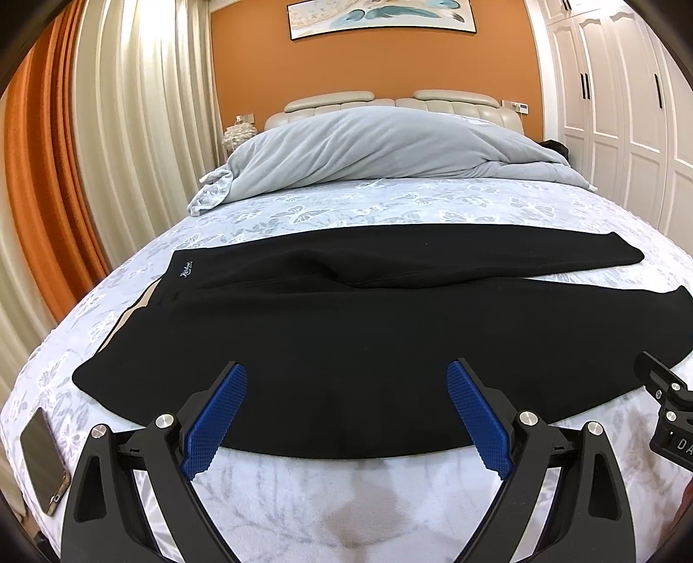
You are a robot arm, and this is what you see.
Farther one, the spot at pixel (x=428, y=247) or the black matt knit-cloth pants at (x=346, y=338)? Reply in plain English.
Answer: It's the spot at pixel (x=428, y=247).
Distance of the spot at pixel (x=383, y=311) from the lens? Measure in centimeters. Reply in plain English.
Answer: It's about 24.8 centimetres away.
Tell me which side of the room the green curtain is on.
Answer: No green curtain; the curtains on the left are orange and cream
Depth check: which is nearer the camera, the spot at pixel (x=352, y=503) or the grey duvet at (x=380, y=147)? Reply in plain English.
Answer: Going with the spot at pixel (x=352, y=503).
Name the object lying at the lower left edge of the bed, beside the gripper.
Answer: A smartphone
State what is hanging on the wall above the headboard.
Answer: A framed picture
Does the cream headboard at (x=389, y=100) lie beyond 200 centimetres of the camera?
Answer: no
